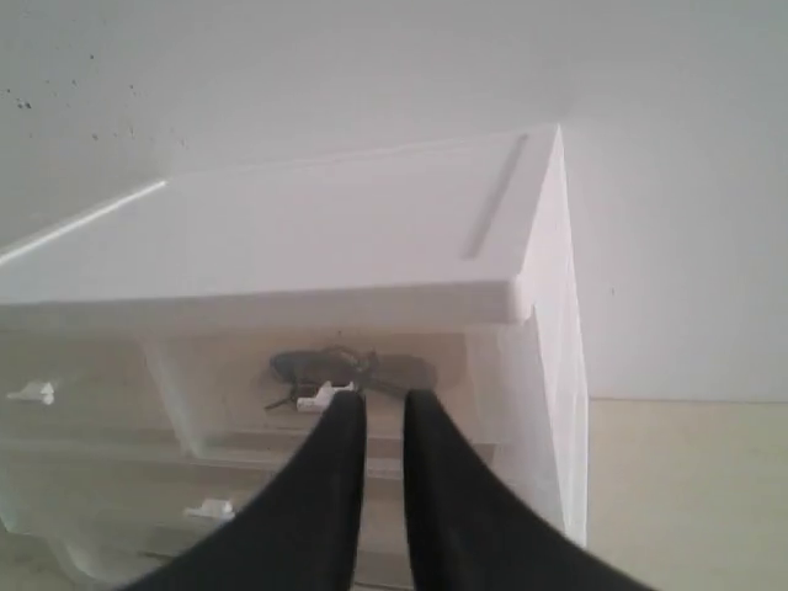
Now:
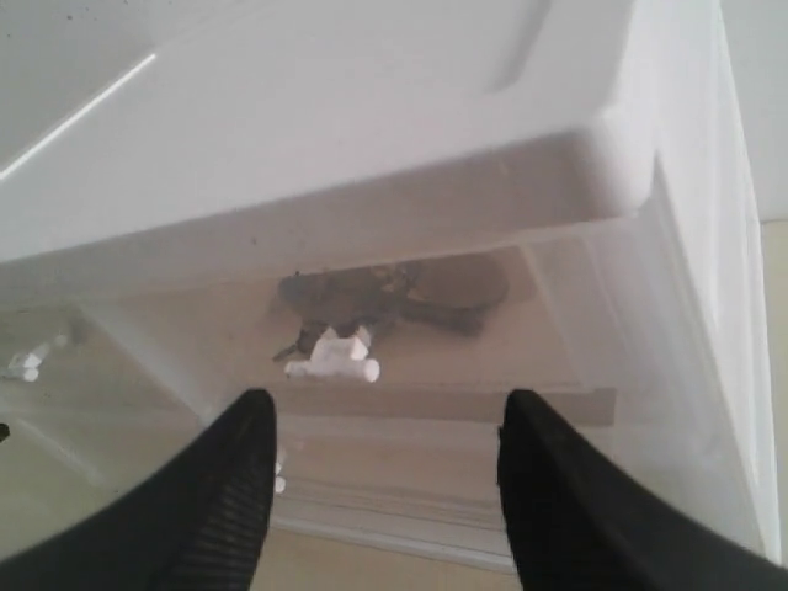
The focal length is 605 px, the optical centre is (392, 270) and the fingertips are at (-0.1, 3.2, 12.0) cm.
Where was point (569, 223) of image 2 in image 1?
[494, 323]
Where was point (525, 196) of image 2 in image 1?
[477, 305]
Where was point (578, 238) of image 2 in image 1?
[495, 332]
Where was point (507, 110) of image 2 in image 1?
[472, 269]
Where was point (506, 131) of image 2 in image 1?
[473, 276]
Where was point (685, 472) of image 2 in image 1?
[528, 487]
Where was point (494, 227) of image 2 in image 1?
[459, 317]
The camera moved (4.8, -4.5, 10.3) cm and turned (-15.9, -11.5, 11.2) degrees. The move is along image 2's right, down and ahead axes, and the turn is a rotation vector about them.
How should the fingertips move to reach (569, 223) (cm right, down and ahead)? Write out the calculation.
In image 1: (494, 323)
Lens distortion: small
With the camera's turn undone = (494, 323) rotated by (15.9, 11.5, -11.2) degrees = (620, 117)
Shift in y = 117 - 223 = -106 px
Pixels from centre = 117 - 270 = -153 px
Depth = (focal length * move down - pixels from centre * move ahead) / shift = (605 * (-4.5) - (-153) * 10.3) / (-106) = (-2722.5 - (-1575.9)) / (-106) = -1146.6 / (-106) = 10.8 cm
Right of the camera = (x - centre x) * depth / focal length = (569 - 392) * 10.8 / 605 = 3.2 cm
Down from the camera = (y - centre y) * depth / focal length = (223 - 270) * 10.8 / 605 = -0.8 cm
Offset = (right, down, depth) - fingertips = (3.2, -0.8, 10.8) - (-0.1, 3.2, 12.0) = (3.3, -4.0, -1.2) cm
Is that point where the fingertips would close? no
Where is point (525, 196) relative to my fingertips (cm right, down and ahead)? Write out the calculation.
In image 1: (477, 305)
Lens distortion: small
With the camera's turn undone = (477, 305) rotated by (15.9, 11.5, -11.2) degrees = (599, 101)
Shift in y = 101 - 196 = -95 px
Pixels from centre = 101 - 270 = -169 px
Depth = (focal length * move down - pixels from centre * move ahead) / shift = (605 * (-4.5) - (-169) * 10.3) / (-95) = (-2722.5 - (-1740.7)) / (-95) = -981.8 / (-95) = 10.3 cm
Right of the camera = (x - centre x) * depth / focal length = (525 - 392) * 10.3 / 605 = 2.3 cm
Down from the camera = (y - centre y) * depth / focal length = (196 - 270) * 10.3 / 605 = -1.3 cm
Offset = (right, down, depth) - fingertips = (2.3, -1.3, 10.3) - (-0.1, 3.2, 12.0) = (2.4, -4.5, -1.7) cm
Is that point where the fingertips would close? no
